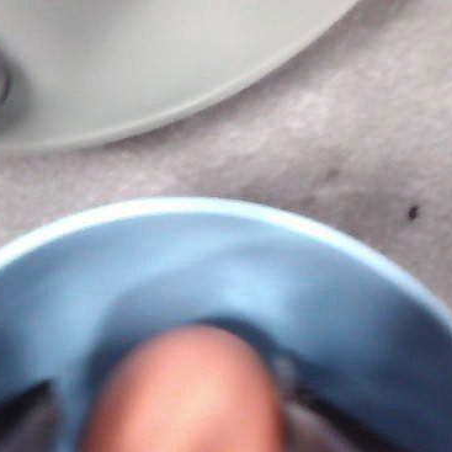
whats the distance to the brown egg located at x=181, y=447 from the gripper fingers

0.8 in from the fingertips.

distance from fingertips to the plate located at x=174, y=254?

My estimate: 1.4 in.

